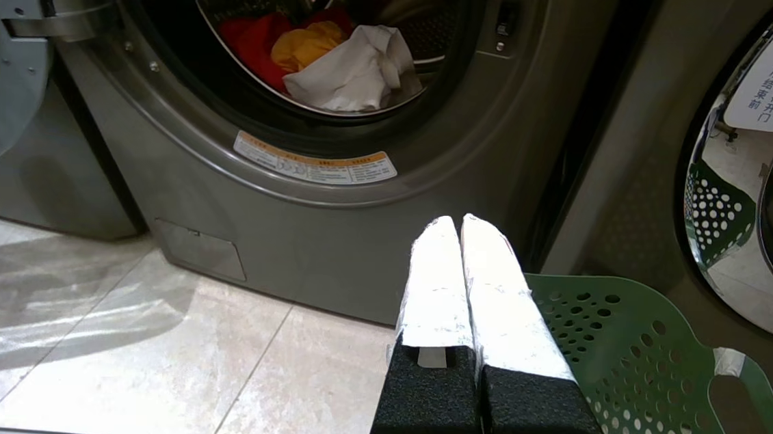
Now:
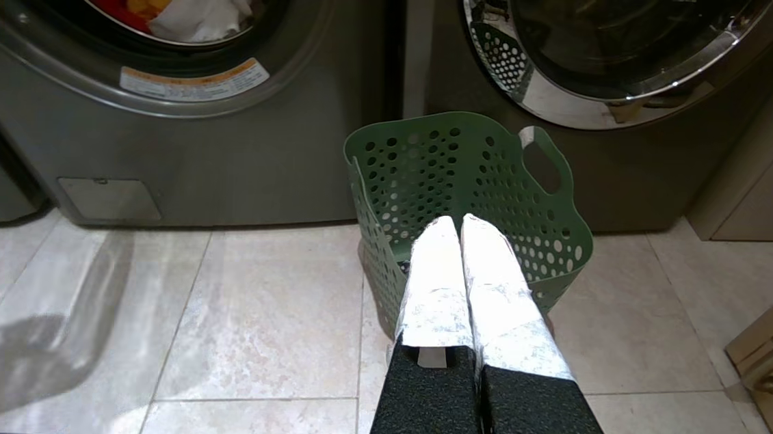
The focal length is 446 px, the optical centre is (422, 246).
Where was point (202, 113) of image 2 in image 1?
[309, 199]
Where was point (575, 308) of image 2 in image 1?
out of view
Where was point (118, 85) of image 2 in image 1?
[231, 147]
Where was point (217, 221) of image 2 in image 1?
[300, 297]
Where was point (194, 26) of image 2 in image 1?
[331, 92]
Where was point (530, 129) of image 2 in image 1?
[737, 356]
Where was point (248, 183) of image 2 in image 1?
[342, 274]
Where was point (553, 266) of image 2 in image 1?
out of view
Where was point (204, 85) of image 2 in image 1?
[320, 166]
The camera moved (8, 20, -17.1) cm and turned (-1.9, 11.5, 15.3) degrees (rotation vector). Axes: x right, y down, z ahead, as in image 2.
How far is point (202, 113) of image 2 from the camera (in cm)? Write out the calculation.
Same point in image 1: (309, 199)
Lens distortion: small
Without the rotation = (309, 199) rotated by (1.9, -11.5, -15.3) degrees = (196, 227)
Parallax in y = 227 - 113 = 114 px
Pixels from centre = 227 - 246 = -19 px
Depth = (focal length · move down - pixels from centre · move ahead) / parallax = (446 · 20 - (-19) · (-17.1)) / 114 = (8920 - 324.9) / 114 = 8595.1 / 114 = 75.4 cm
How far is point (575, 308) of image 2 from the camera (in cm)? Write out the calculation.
Same point in image 1: out of view, so can't triangulate
Depth ≈ 90.3 cm
